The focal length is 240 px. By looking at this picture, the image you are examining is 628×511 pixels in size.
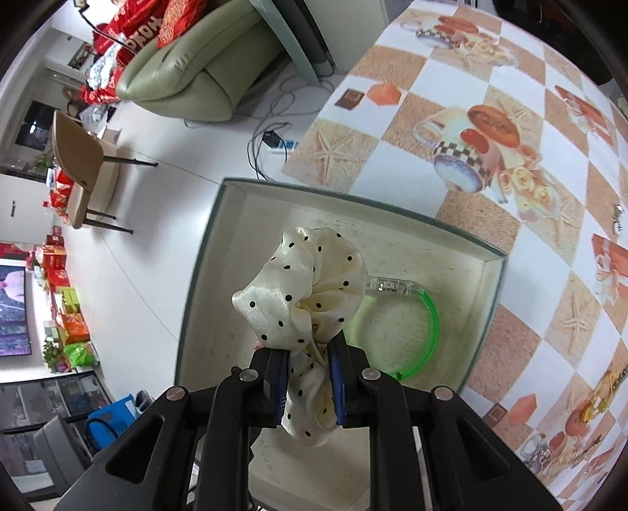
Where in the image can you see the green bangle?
[430,315]

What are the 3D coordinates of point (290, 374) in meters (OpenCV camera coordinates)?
(-0.008, 0.045, 0.097)

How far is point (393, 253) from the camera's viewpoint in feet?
0.53

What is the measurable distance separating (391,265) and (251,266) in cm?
11.4

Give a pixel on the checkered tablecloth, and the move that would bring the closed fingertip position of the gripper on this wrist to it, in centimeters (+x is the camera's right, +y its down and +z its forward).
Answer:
(491, 189), offset (14.0, -9.7, 1.0)

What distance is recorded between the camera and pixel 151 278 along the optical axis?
1116 mm

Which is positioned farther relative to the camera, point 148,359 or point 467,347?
point 148,359

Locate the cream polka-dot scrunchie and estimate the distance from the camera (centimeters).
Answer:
(302,291), 9.6 centimeters

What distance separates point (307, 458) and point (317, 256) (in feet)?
0.63

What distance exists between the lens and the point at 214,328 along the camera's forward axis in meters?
0.21

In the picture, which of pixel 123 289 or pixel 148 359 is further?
pixel 123 289

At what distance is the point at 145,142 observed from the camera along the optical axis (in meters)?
1.29

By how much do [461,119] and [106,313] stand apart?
2128 millimetres

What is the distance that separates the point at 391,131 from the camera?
0.553ft

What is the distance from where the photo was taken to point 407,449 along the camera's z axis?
4.4cm

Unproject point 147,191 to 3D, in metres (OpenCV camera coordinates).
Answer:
(-0.980, -0.471, 1.189)

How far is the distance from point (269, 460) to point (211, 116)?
1.07 metres

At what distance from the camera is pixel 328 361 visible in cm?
9.3

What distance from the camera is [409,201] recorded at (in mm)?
163

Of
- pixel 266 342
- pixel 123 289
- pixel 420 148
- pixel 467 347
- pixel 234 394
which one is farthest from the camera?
pixel 123 289
